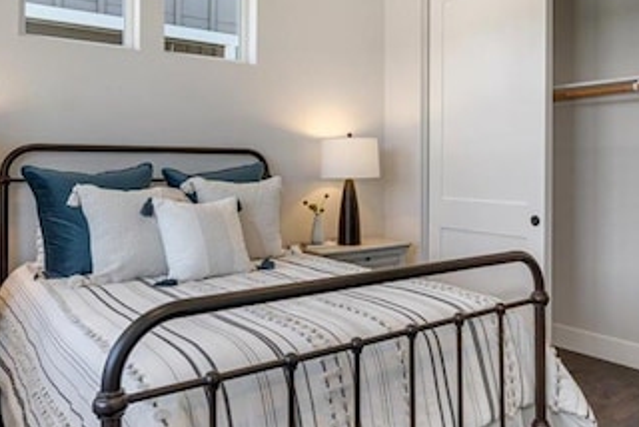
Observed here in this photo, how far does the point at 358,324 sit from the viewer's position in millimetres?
1754

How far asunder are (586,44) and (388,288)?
245 cm

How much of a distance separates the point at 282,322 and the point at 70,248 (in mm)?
1251

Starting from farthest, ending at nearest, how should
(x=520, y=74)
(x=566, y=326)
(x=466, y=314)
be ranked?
(x=566, y=326) > (x=520, y=74) > (x=466, y=314)

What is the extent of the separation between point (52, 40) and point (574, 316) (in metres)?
3.44

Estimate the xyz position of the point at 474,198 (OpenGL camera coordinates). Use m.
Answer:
(0.95, 0.10, -3.63)

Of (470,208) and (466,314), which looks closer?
(466,314)

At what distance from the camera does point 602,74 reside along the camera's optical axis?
3.58 metres

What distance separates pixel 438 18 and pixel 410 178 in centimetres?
107

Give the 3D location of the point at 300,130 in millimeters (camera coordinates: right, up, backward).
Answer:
(-111, 537, -3844)

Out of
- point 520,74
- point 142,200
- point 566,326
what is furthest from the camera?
point 566,326

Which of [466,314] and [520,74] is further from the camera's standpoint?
[520,74]

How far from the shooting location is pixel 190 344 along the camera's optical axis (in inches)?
61.6

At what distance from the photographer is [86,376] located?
1.62 m

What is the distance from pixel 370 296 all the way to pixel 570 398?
0.76 m

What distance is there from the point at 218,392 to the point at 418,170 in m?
2.78

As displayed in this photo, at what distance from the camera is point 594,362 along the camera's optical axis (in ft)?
12.0

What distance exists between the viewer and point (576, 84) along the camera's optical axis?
138 inches

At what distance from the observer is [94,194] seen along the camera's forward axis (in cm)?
260

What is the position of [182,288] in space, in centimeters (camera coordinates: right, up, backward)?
(-52, -28, -241)

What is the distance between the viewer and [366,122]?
4.17 metres

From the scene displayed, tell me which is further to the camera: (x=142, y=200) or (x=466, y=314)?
(x=142, y=200)

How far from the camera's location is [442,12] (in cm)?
378
